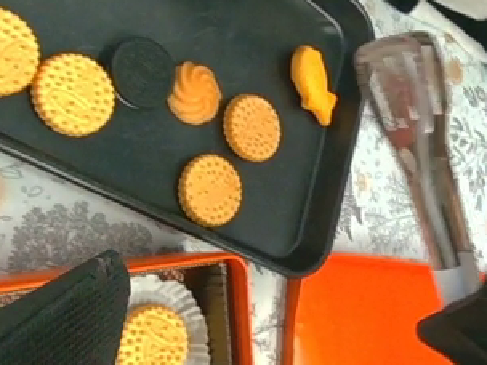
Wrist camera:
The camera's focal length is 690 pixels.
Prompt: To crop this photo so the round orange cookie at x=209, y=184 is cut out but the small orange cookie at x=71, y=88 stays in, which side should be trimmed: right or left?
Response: right

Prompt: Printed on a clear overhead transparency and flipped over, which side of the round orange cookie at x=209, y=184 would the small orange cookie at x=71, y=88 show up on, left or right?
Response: right

